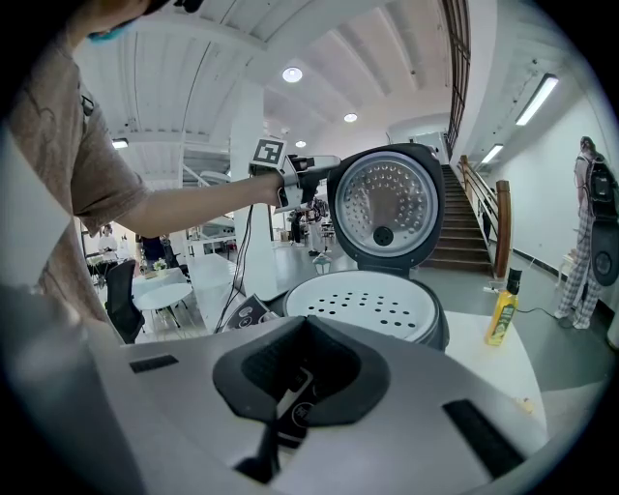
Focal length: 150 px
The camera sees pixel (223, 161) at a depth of 144 centimeters.
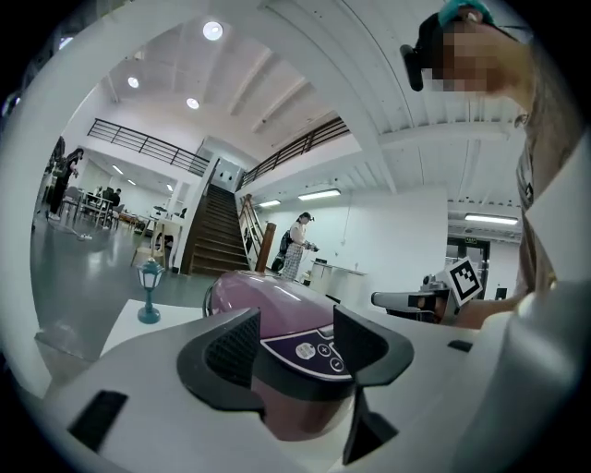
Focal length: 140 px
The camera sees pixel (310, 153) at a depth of 247 centimeters.
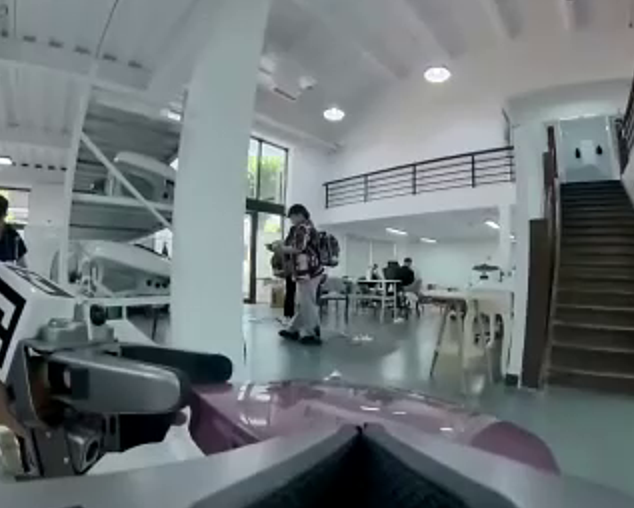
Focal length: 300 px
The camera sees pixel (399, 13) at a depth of 518 centimeters.
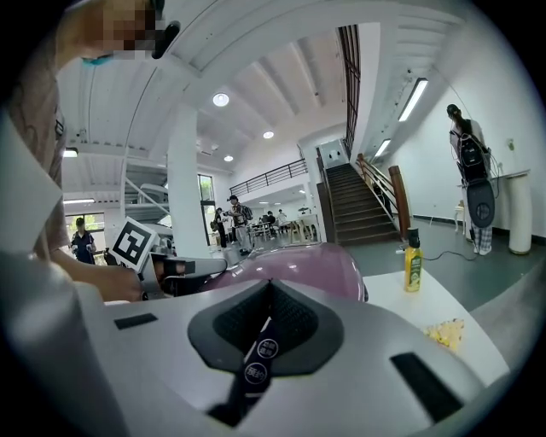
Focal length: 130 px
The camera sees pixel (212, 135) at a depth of 596 centimeters.
